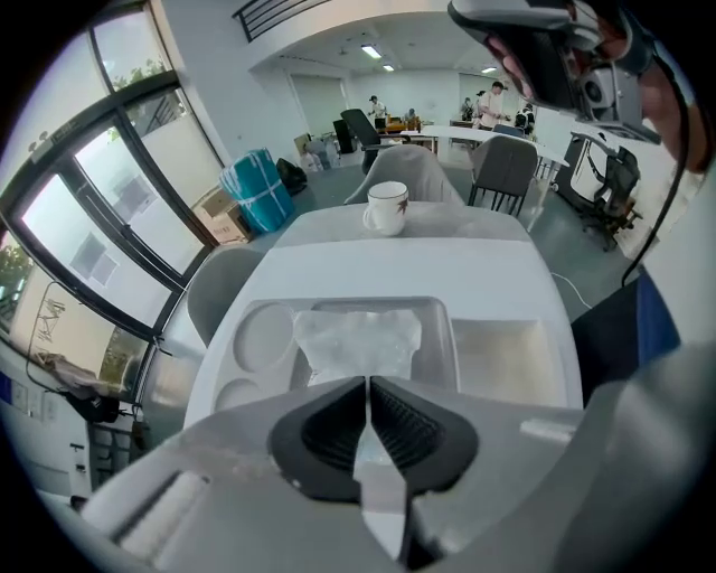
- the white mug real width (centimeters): 6.8
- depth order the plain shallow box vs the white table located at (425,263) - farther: white table
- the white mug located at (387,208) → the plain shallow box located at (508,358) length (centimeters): 29.4
